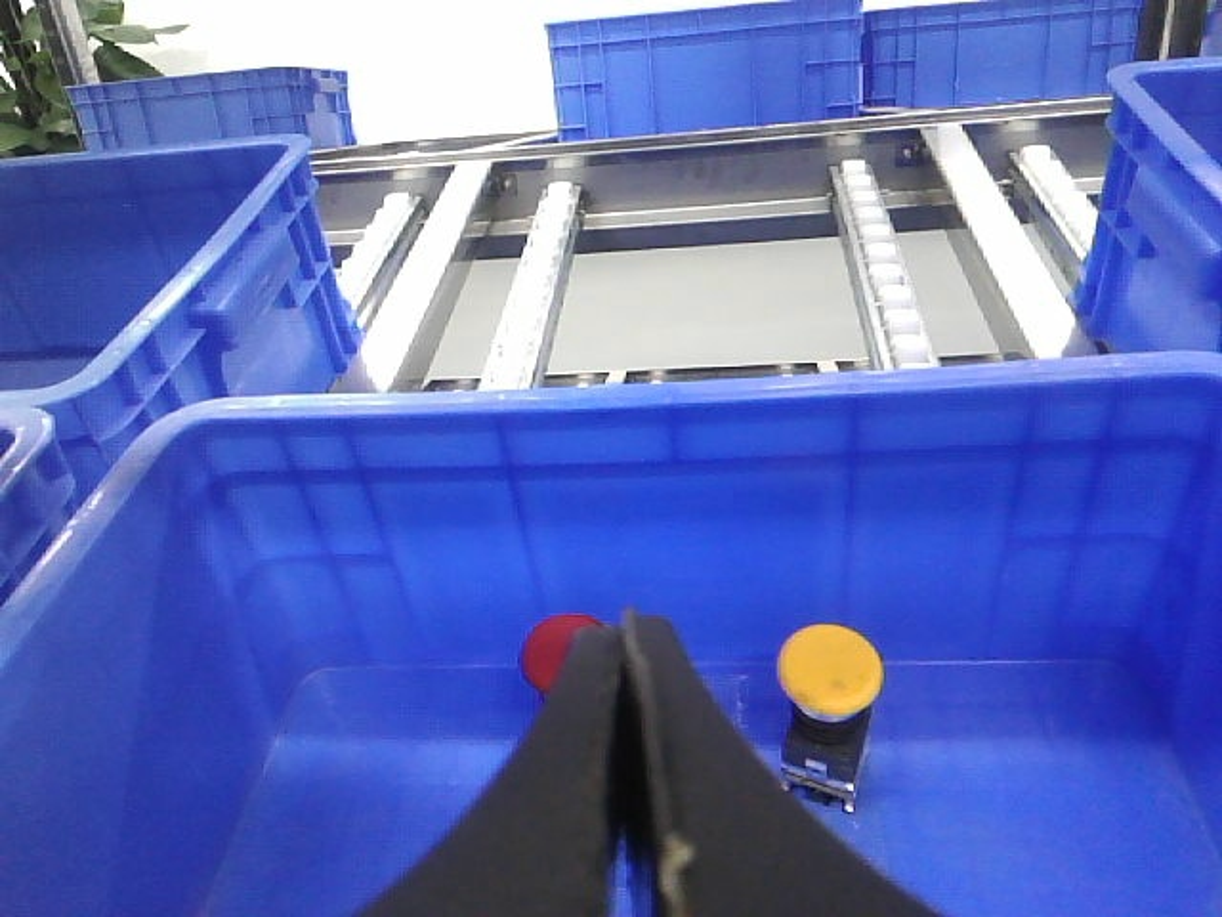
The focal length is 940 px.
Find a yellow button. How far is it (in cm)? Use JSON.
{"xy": [829, 669], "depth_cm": 35.8}
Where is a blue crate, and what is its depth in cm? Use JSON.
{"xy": [214, 277], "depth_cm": 53.0}
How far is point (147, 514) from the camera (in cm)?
36.6
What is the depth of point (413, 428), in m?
0.383
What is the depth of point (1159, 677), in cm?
40.6
